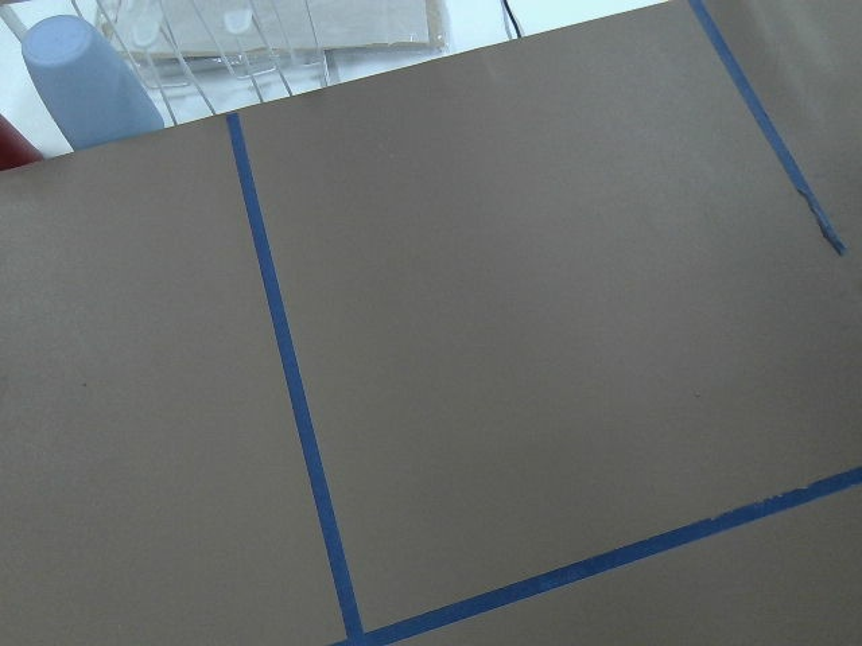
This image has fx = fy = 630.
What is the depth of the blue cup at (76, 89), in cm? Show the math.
True size ~ 6.8 cm
Opposite edges: (48, 108), (123, 60)
Size in pixels = sqrt((123 - 48)**2 + (108 - 60)**2) = 89 px
Depth = focal length * true size / size in pixels = 630 * 6.8 / 89 = 48.1 cm
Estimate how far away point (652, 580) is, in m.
0.387
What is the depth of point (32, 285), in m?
0.455
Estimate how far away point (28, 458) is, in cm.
41.5
